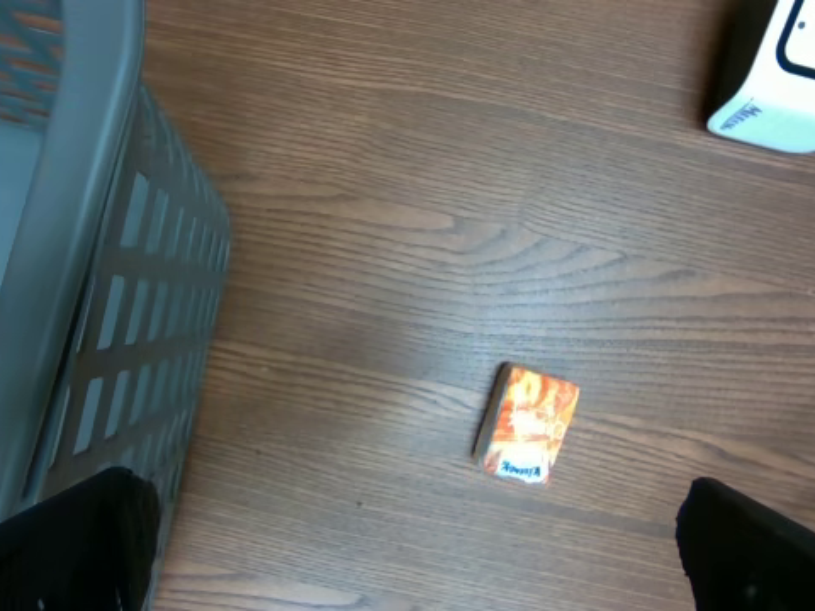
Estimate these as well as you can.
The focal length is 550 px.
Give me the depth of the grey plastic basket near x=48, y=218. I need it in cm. 11.6 cm.
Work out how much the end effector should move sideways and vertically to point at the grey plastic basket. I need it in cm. 7.6 cm left / 3.8 cm up.
